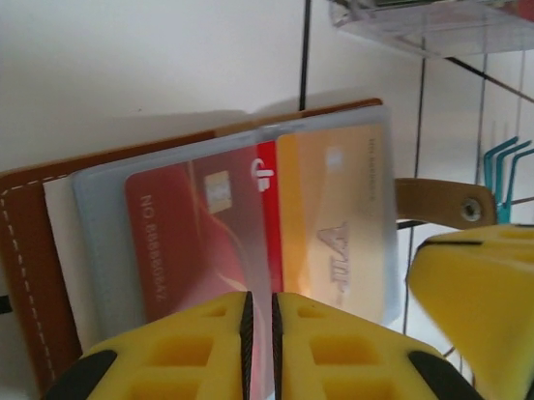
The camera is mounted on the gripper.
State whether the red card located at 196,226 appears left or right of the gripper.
Left, no doubt.
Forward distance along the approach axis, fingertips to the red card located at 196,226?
I'd say 0.6 in.
